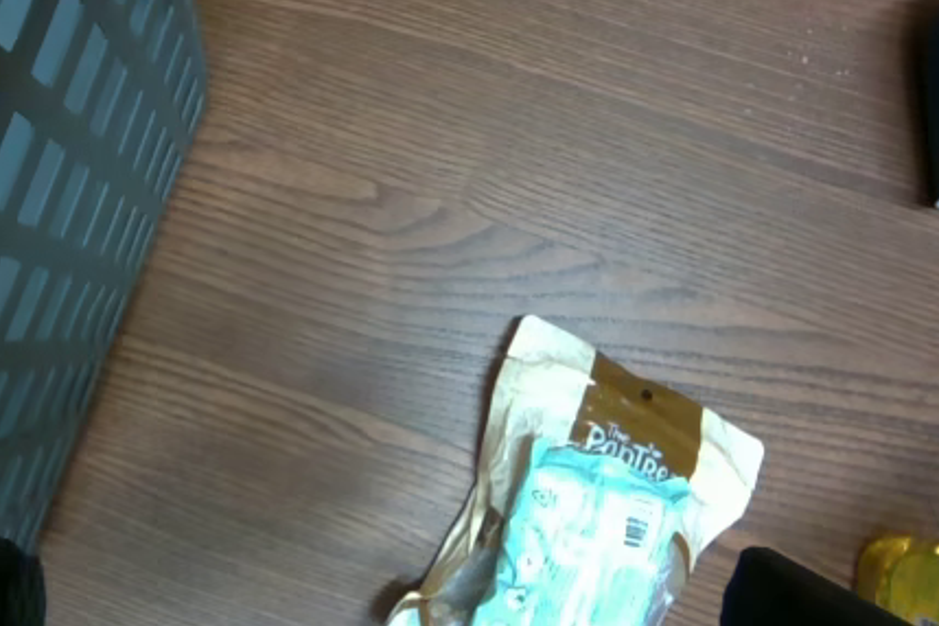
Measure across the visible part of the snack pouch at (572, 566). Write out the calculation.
Physical size: about 11.0 cm
Opposite edges: (459, 516), (665, 608)
Size in the image = sqrt((665 - 459)^2 + (608 - 516)^2) = 226 px
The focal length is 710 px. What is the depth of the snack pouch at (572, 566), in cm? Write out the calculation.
Depth = focal length * physical size / size in the image = 710 * 11.0 / 226 = 34.6 cm
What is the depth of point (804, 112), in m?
0.40
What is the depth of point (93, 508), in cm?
38.8
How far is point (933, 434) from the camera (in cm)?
39.4
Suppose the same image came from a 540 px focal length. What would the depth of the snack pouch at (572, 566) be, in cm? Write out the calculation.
Depth = focal length * physical size / size in the image = 540 * 11.0 / 226 = 26.3 cm
